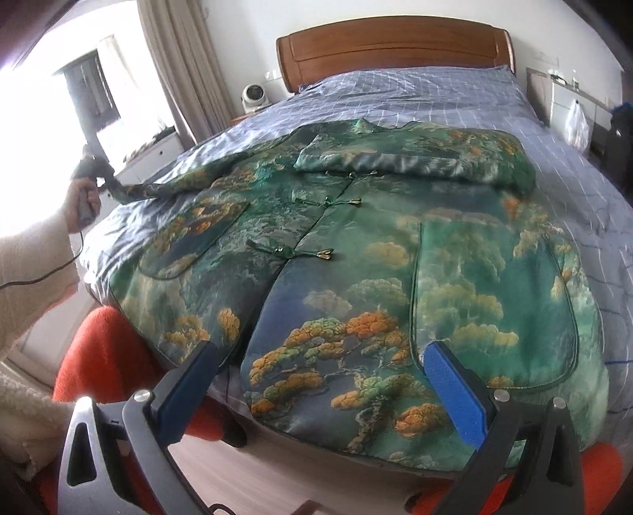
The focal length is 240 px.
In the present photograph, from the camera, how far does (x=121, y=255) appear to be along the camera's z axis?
36.0cm

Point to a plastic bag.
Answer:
(575, 123)

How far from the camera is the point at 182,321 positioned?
0.197 metres

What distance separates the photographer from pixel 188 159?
0.706 metres

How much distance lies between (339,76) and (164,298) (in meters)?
1.771

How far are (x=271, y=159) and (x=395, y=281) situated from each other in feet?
1.152

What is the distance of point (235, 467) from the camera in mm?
508

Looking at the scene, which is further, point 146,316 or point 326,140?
point 326,140

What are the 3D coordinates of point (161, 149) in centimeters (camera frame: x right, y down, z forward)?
(-137.1, -106.8, 158.2)

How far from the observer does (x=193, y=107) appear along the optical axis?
158.9 centimetres

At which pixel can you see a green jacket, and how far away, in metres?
(356, 245), 0.196 metres

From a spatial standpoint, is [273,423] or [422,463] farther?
[273,423]

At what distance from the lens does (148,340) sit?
0.668 ft

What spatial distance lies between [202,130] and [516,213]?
2366 millimetres

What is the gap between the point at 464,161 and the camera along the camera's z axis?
0.801 ft

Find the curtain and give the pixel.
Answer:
(178, 63)

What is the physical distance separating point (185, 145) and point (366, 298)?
2.371 meters

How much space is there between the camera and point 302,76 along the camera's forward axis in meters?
1.491

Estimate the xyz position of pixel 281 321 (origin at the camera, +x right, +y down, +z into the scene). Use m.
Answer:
(-0.026, 0.034, 0.165)

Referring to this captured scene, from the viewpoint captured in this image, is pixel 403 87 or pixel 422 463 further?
pixel 403 87

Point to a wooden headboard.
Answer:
(395, 43)
